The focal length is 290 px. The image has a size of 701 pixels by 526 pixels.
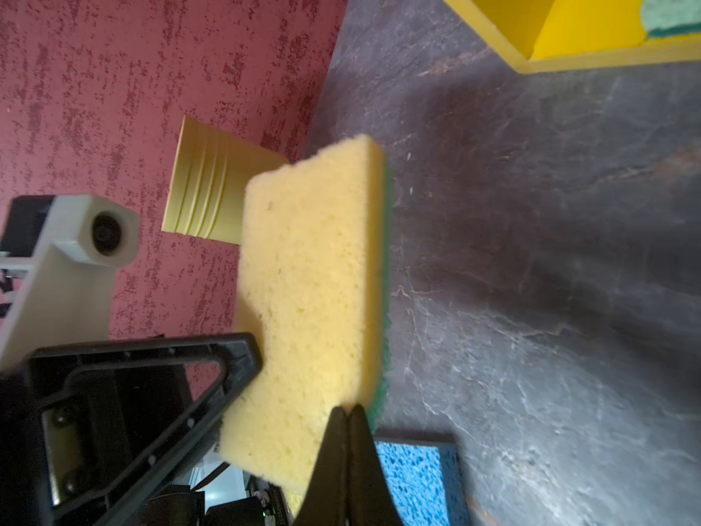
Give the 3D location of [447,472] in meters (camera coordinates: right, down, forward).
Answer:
(0.052, 0.105, 0.162)

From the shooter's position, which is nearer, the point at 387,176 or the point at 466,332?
the point at 387,176

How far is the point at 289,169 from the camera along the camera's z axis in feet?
0.41

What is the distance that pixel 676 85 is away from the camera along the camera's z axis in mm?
118

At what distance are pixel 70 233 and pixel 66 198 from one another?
0.02m

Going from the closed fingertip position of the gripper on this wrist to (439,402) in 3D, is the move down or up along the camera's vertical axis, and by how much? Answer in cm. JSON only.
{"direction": "down", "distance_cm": 3.2}

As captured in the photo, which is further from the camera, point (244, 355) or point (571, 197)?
point (571, 197)

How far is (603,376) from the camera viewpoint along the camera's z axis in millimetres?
124

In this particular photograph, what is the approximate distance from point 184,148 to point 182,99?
7.55 inches

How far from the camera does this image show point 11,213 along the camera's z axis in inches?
5.22

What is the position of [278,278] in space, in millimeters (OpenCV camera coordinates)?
(-29, 6, 118)

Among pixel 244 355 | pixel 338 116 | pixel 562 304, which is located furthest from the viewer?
pixel 338 116

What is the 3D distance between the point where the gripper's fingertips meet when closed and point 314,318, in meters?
0.03

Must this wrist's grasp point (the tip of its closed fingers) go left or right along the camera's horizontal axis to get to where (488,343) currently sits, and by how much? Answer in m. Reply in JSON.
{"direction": "right", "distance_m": 0.079}

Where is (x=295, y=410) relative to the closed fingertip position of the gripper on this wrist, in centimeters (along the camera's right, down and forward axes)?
(-1.5, -0.1, 0.6)

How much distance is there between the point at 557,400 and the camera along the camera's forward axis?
0.14 metres

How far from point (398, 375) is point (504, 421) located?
0.08 m

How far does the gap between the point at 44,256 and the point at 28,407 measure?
61mm

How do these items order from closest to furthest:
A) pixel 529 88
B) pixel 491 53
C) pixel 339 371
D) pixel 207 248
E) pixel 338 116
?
pixel 339 371, pixel 529 88, pixel 491 53, pixel 338 116, pixel 207 248

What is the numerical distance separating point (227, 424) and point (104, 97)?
43.0 centimetres

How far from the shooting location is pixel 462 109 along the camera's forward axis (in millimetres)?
203

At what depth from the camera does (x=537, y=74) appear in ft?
0.54

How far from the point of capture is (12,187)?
346 mm

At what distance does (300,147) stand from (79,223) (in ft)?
1.31

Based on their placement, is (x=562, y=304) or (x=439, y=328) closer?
(x=562, y=304)

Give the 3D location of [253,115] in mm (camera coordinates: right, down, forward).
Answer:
(-149, -210, 441)

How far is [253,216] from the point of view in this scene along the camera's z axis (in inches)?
5.30
